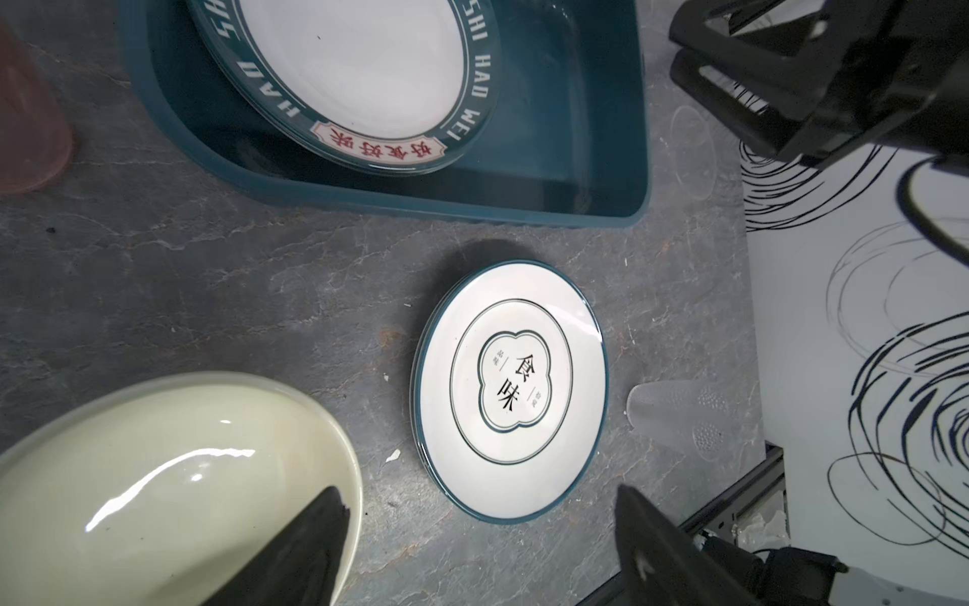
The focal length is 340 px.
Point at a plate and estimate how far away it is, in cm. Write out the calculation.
Pixel: (371, 79)
Opposite edges: (236, 87), (497, 87)
Apparent size = 497 - 236 = 261 px
Actual size ≈ 17.5 cm
Distance from the camera = focal length × actual size / apparent size = 340 × 17.5 / 261 = 22.8 cm
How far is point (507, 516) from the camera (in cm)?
26.6
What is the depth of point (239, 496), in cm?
16.3
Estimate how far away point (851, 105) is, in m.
0.148
